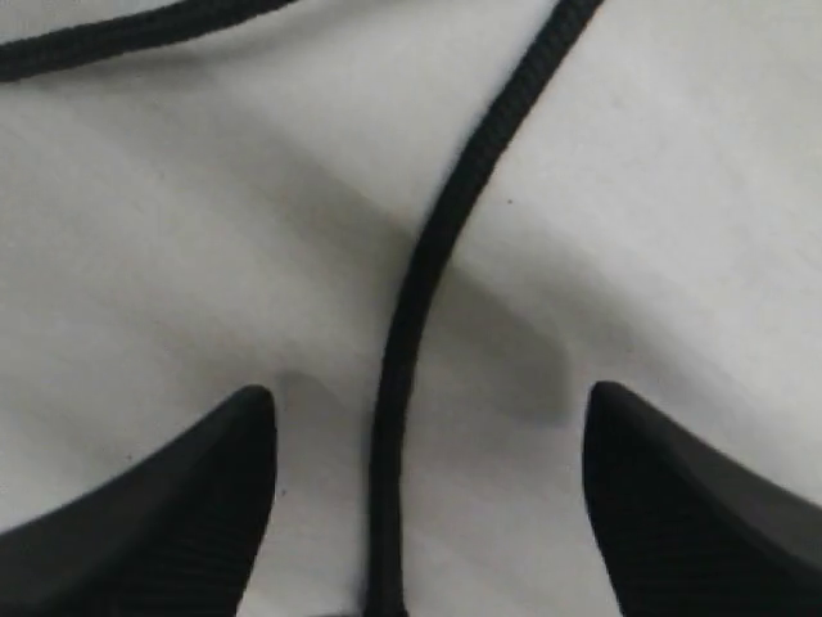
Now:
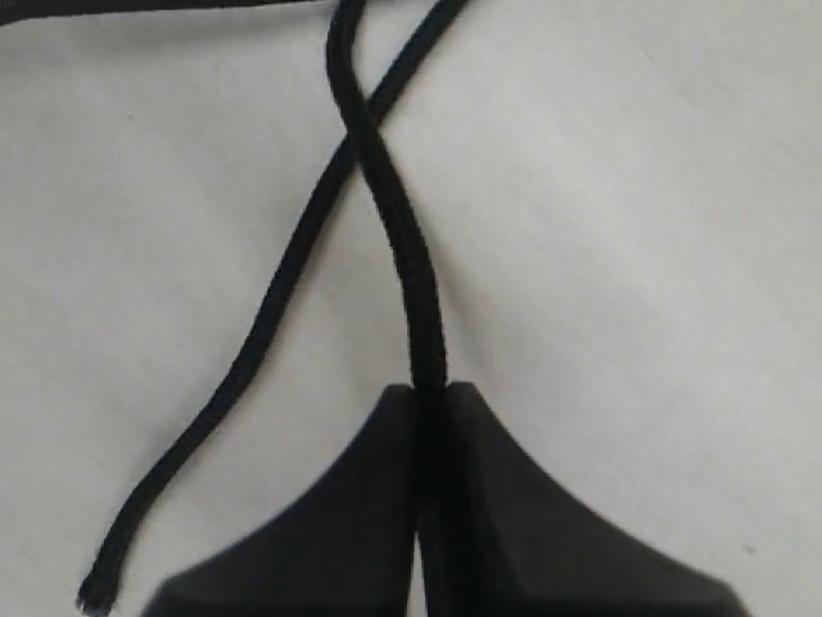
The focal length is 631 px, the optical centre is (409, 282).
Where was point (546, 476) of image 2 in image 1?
on the gripper
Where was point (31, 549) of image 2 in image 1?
out of view
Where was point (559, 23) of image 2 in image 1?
out of view
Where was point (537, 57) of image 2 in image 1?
out of view
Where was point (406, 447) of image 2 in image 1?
on the gripper
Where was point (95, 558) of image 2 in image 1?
out of view
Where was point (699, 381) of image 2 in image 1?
out of view
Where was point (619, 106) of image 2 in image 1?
out of view
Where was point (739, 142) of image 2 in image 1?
out of view
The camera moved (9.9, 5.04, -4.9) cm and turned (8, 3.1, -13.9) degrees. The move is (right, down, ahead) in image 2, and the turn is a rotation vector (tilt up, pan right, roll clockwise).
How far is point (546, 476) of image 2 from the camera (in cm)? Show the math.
Same point in image 1: it moves with the camera, so can't triangulate
Estimated depth ≈ 8.3 cm
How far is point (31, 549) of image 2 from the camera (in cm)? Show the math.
Same point in image 1: out of view, so can't triangulate
Estimated depth ≈ 19.2 cm
